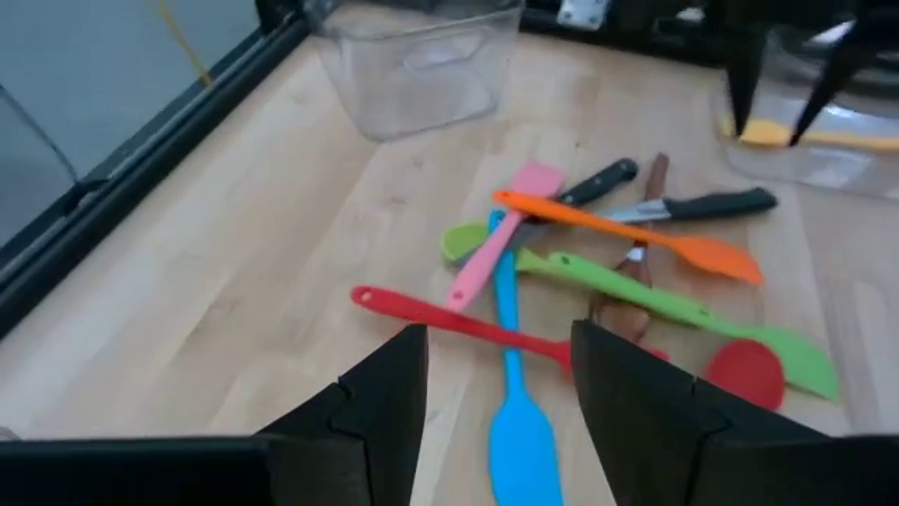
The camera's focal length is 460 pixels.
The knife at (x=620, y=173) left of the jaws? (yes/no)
no

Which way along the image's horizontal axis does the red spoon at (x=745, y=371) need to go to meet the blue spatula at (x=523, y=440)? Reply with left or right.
left

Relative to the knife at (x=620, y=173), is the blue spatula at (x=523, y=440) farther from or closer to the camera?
closer

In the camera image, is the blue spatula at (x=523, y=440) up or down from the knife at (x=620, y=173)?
down

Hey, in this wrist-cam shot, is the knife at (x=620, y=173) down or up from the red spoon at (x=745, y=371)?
up

